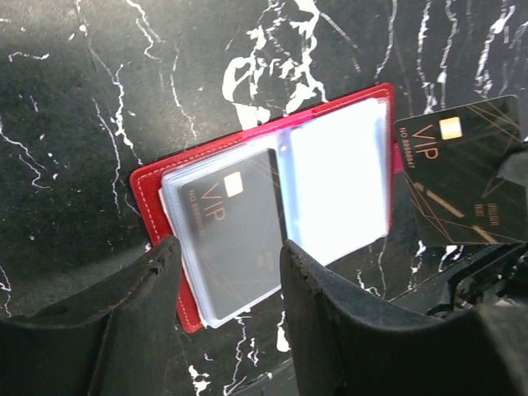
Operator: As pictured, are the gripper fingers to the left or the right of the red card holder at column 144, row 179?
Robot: right
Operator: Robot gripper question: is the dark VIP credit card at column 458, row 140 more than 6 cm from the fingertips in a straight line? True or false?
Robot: true
